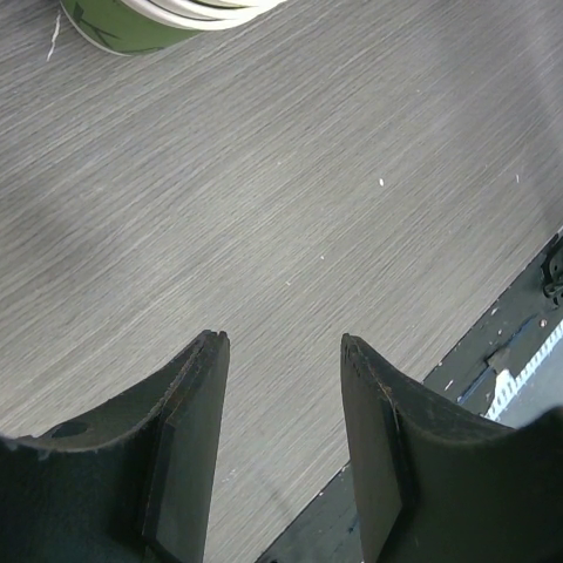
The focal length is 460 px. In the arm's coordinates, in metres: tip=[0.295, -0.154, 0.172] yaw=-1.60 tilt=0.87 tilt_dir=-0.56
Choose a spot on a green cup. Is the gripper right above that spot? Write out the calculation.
Green cup: pixel (112, 26)
Going straight down, the gripper lands at: (151, 278)
Gap right in the picture ≈ -0.028 m
Gap up in the picture ≈ 0.120 m
Picture right, in the arm's axes = (cos(yaw), sin(yaw)) = (cos(-1.60), sin(-1.60)) = (-0.029, -1.000)
Picture up, in the arm's axes = (-sin(yaw), cos(yaw)) = (1.000, -0.029)
Move = gap right × picture right + gap up × picture up = -0.028 × (-0.029, -1.000) + 0.120 × (1.000, -0.029) = (0.121, 0.025) m
Target = tip + move = (0.295, -0.154) + (0.121, 0.025) = (0.416, -0.129) m
Distance to move = √(0.121² + 0.025²) = 0.124 m
Lined up (within 0.02 m)? 0.124 ≥ 0.02, so no
